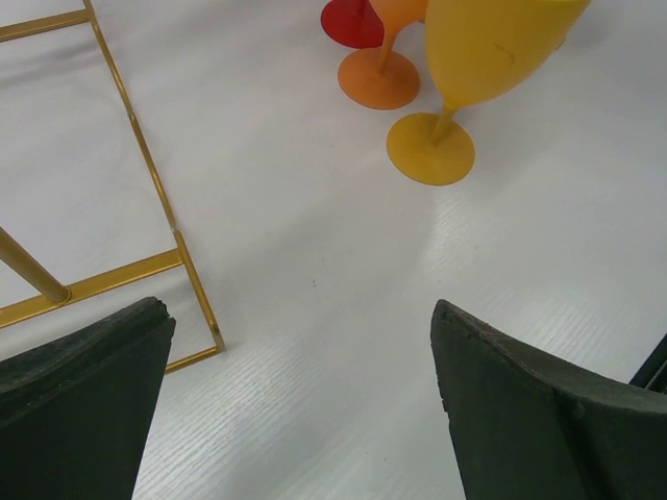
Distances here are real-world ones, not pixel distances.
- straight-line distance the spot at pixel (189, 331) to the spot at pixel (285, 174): 0.14 meters
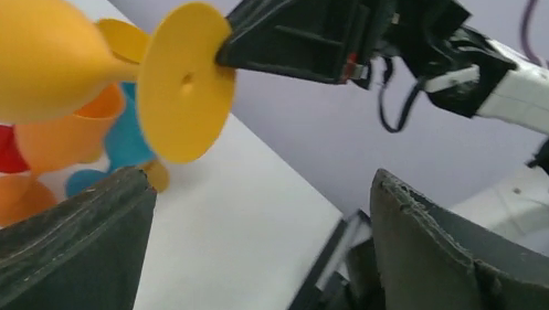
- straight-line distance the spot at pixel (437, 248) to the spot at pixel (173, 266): 0.52 meters
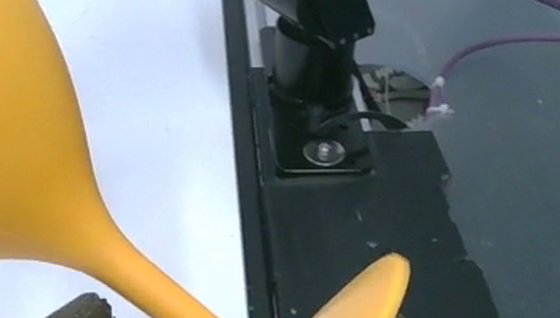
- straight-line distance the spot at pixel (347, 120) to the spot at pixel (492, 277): 0.17 meters
